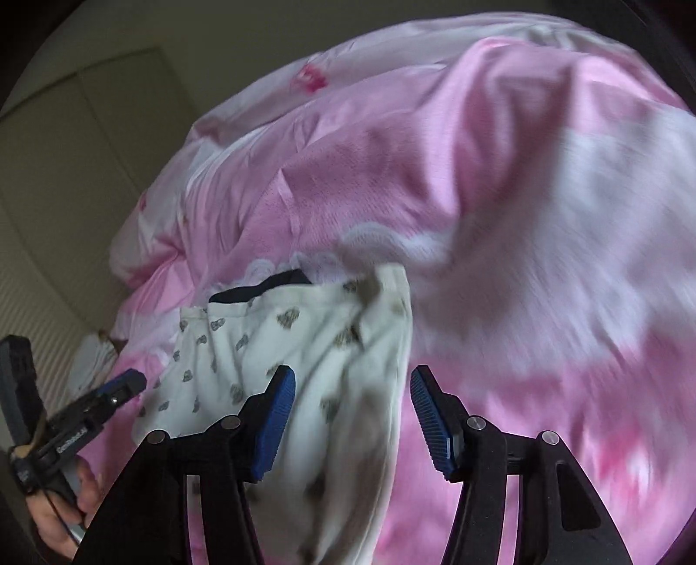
1. depth from camera for the spot at pixel (545, 426)
From the lens, the spot at pixel (545, 426) is about 11.2cm away.
2. depth from camera for the spot at pixel (545, 300)
From the lens, the spot at pixel (545, 300) is about 10.8cm away.
3. depth from camera for the spot at pixel (443, 310)
From the lens, the spot at pixel (443, 310) is about 15.6cm away.
4. depth from camera for the spot at pixel (322, 322)
From the lens, the spot at pixel (322, 322) is about 21.6cm away.
5. depth from camera for the spot at pixel (304, 367)
From the lens, the spot at pixel (304, 367) is about 20.7cm away.
6. depth from camera for the spot at pixel (139, 325)
From the lens, the spot at pixel (139, 325) is about 49.3cm away.
